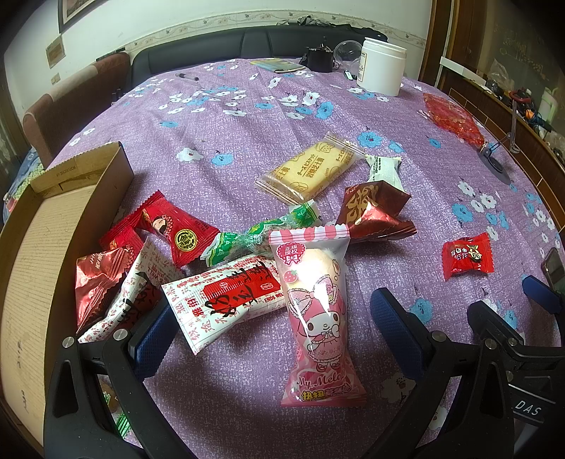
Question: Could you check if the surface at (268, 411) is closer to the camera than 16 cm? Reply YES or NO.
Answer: YES

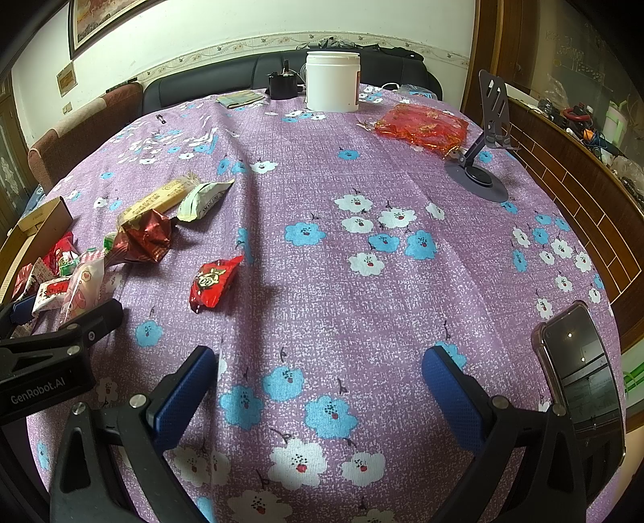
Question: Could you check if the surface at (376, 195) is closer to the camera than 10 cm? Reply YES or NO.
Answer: NO

